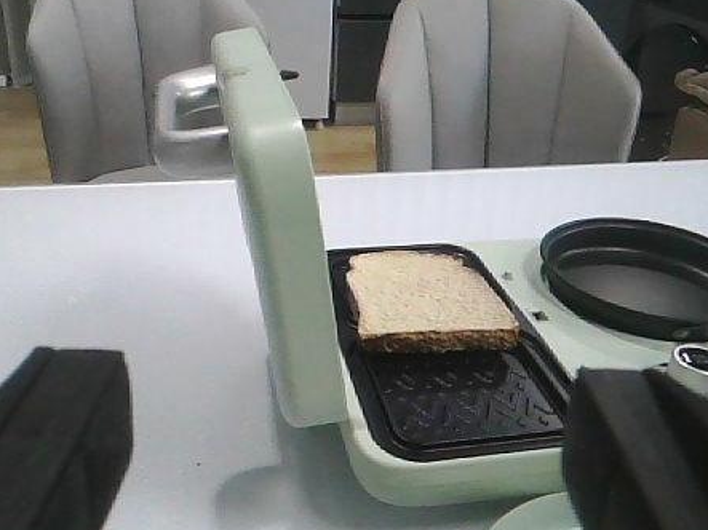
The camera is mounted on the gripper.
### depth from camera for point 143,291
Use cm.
68.2

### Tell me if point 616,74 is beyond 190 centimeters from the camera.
No

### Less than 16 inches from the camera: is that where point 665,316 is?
No

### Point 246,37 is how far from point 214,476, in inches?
10.8

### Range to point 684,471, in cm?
8.4

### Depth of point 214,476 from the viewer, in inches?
19.2

